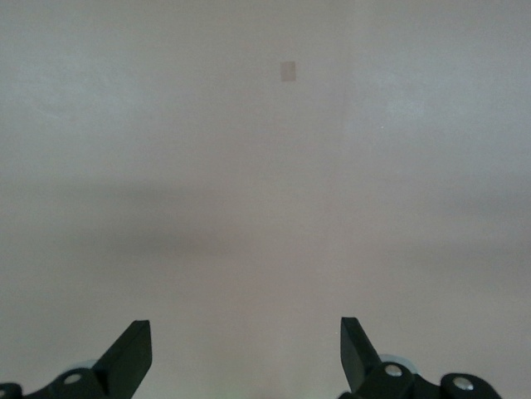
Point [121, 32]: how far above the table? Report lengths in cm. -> Its height is 0.0 centimetres.
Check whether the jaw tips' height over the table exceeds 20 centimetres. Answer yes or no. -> Yes.
